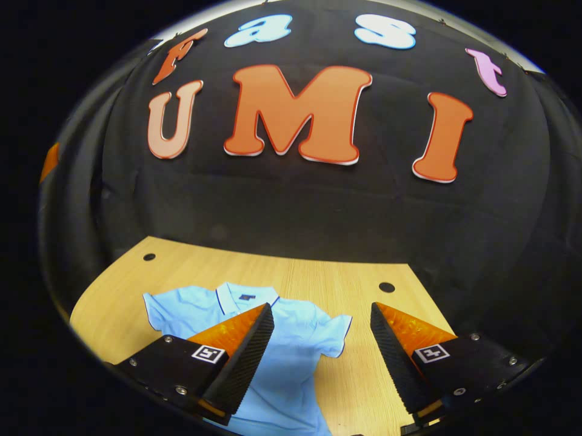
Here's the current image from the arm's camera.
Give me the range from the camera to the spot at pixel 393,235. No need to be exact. 0.53 metres
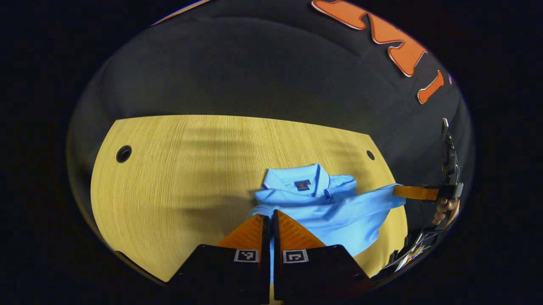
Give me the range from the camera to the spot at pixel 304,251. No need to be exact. 0.06 metres
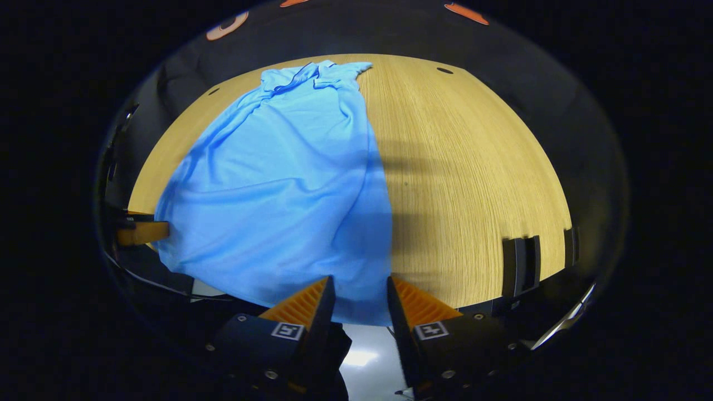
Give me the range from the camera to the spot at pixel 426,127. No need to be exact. 0.20 metres
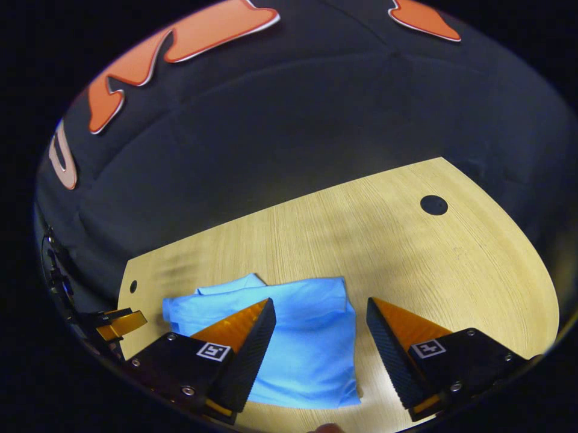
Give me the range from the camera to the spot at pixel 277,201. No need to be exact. 0.41 metres
